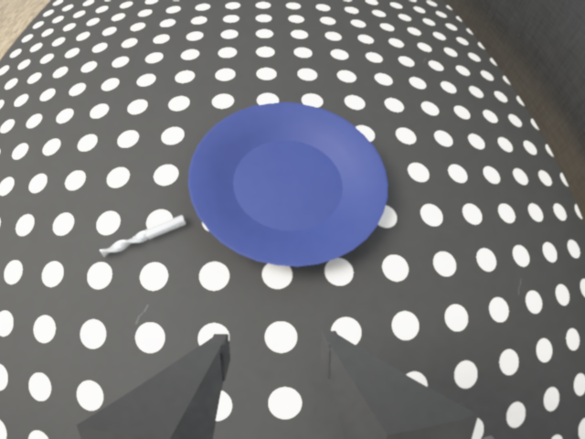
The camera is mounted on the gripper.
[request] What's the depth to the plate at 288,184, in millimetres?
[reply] 333 mm, roughly.
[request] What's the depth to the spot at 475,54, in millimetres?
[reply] 525 mm, roughly.
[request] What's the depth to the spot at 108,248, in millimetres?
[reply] 287 mm, roughly.
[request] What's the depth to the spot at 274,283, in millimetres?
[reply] 288 mm, roughly.
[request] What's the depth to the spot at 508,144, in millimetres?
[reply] 408 mm, roughly.
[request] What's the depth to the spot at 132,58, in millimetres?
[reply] 427 mm, roughly.
